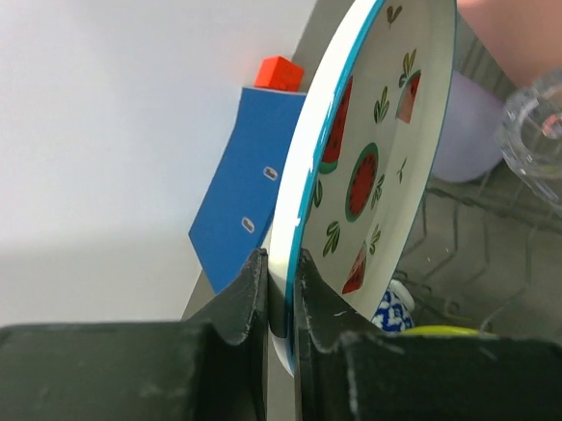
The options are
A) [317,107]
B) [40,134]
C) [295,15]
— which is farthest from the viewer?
[295,15]

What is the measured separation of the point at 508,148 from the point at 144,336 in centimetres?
25.1

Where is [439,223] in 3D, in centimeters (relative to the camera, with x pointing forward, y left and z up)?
(37.6, -15.8, -1.4)

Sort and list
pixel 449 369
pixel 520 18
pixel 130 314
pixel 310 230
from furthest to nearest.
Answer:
1. pixel 130 314
2. pixel 520 18
3. pixel 310 230
4. pixel 449 369

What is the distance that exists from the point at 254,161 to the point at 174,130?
7.89 inches

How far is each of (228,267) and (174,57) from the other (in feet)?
1.238

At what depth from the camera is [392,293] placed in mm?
303

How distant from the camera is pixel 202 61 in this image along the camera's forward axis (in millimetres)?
668

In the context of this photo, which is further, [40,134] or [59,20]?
[40,134]

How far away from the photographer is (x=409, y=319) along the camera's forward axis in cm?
30.0

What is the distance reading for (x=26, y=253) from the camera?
654 mm

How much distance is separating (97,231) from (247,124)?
34.0cm

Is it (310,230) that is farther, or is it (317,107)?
(310,230)

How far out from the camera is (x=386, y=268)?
27.3cm

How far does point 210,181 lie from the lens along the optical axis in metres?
0.751

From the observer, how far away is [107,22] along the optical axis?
58.8 cm

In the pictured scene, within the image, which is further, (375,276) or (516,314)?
(516,314)

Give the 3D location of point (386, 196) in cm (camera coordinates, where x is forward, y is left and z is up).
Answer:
(24.7, -6.9, 0.9)

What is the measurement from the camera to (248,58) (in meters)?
0.700

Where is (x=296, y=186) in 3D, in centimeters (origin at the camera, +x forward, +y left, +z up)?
(10.9, -0.4, 0.7)

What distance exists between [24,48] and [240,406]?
0.678 m

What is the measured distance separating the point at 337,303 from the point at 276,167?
1.437 feet

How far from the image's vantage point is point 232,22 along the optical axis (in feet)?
2.188
